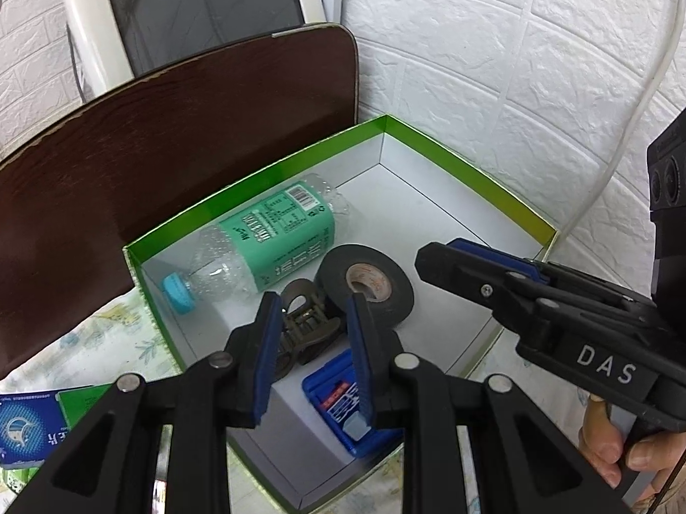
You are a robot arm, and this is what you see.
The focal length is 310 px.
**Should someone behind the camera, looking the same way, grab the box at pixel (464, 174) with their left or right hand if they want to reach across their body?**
left

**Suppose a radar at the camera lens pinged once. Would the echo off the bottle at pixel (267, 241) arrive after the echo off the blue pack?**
yes

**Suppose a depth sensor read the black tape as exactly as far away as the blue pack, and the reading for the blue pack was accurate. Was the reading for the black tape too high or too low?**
too low

